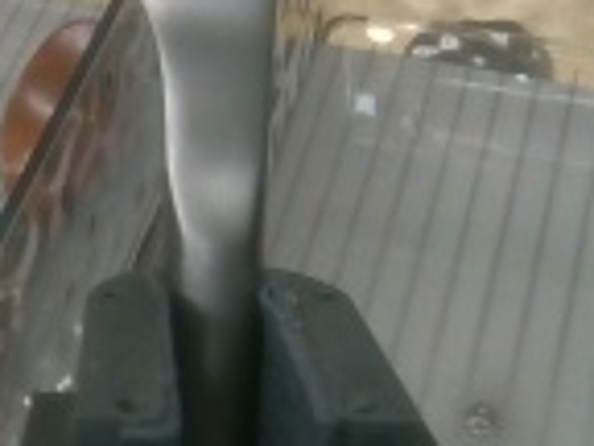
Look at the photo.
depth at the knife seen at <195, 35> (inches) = 3.6
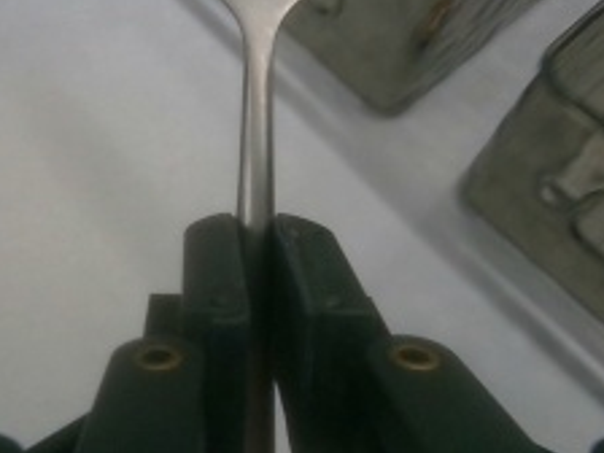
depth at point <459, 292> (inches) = 8.7
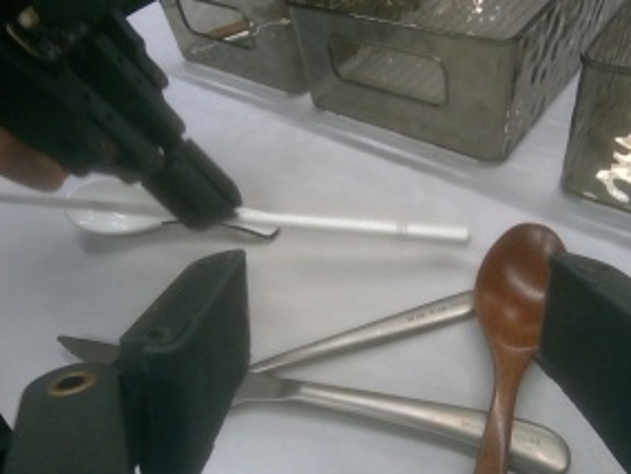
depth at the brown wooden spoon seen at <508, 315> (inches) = 7.7
